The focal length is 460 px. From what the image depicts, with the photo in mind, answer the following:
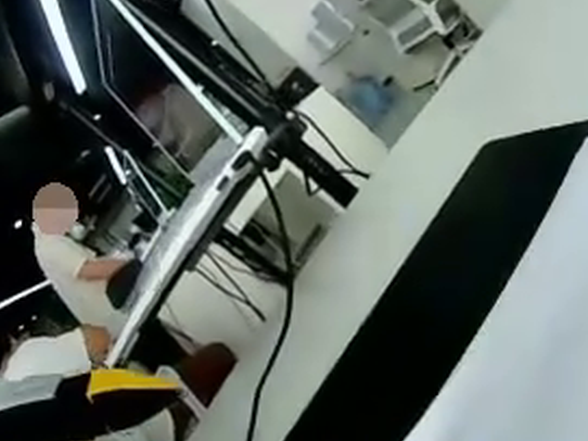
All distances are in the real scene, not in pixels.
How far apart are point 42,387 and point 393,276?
0.242 meters

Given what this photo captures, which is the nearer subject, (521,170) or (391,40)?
(521,170)

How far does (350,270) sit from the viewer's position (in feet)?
1.282

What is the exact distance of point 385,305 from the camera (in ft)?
0.995

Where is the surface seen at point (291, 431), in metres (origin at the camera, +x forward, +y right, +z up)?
(0.289, -0.006, -0.142)

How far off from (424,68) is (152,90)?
9.999 ft

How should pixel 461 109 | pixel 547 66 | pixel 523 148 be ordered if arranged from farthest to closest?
pixel 461 109
pixel 547 66
pixel 523 148

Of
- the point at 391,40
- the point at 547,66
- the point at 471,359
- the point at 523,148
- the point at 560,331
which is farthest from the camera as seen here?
the point at 391,40

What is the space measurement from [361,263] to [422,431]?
20.3 centimetres

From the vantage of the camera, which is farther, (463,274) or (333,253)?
(333,253)

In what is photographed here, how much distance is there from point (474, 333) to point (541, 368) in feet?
0.173

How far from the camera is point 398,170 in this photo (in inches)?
18.50

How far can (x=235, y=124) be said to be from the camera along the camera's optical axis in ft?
1.397

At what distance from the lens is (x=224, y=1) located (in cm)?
405.2

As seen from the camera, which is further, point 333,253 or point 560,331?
point 333,253

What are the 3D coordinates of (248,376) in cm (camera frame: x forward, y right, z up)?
(42.7, -4.8, -15.0)

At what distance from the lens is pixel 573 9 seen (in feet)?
1.284

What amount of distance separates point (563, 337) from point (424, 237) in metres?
0.168

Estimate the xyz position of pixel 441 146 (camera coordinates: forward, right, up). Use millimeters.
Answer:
(417, 138, 72)

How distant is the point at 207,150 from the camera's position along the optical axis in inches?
21.04

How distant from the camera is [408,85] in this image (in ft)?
11.463

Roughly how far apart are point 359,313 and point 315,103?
1730 mm

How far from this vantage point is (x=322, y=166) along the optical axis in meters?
0.624
